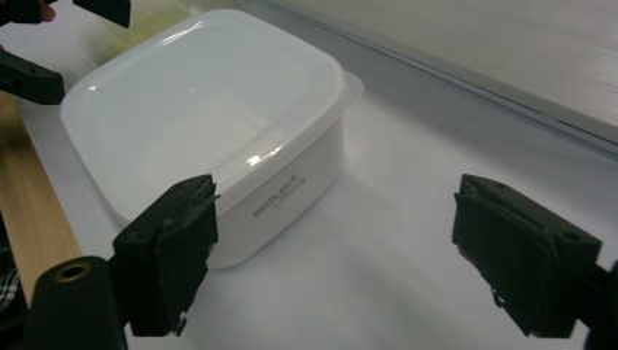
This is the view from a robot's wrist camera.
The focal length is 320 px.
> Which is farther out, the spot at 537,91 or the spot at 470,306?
the spot at 537,91
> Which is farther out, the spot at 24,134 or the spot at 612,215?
the spot at 24,134
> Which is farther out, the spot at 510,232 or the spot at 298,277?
the spot at 298,277
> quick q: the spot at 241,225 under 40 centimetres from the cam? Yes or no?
yes
